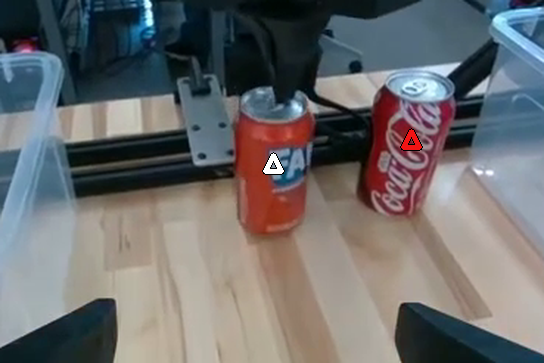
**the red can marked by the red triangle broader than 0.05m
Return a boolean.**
True

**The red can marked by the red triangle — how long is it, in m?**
0.129m

